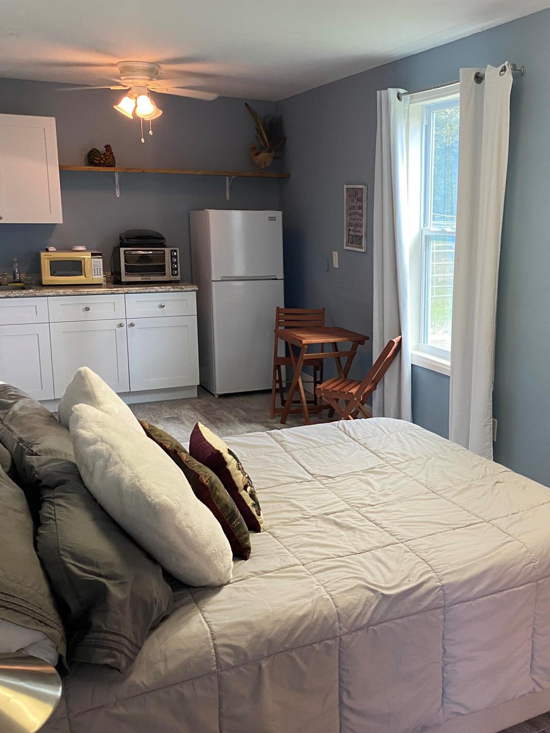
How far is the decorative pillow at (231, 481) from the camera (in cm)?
227.5
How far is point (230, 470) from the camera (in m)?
2.215
